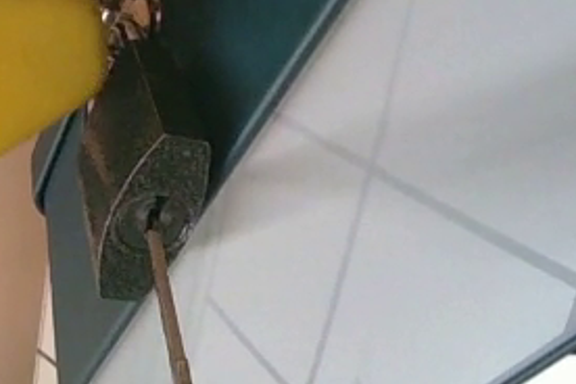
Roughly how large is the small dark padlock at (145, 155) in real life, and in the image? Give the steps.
Physical size ~ 4.3 cm
Opposite edges: (145, 38), (145, 295)
Size in pixels = 295 - 38 = 257 px
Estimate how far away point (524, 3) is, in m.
0.11
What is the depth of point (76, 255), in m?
0.19
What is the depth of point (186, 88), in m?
0.14
